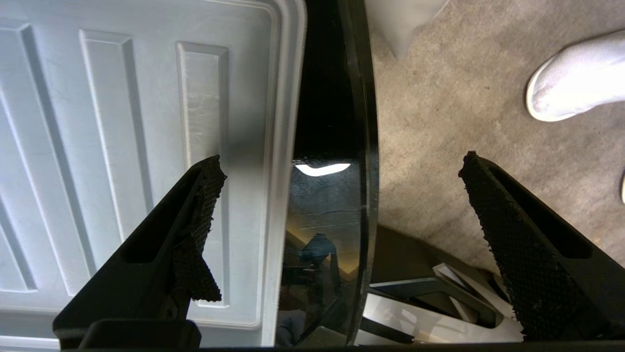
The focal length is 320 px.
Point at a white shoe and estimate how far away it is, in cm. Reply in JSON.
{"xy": [576, 83], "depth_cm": 48.4}
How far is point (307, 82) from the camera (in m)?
0.118
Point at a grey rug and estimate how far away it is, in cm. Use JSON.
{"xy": [439, 121], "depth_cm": 55.2}
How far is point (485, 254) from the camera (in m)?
0.686
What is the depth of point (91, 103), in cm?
11.2
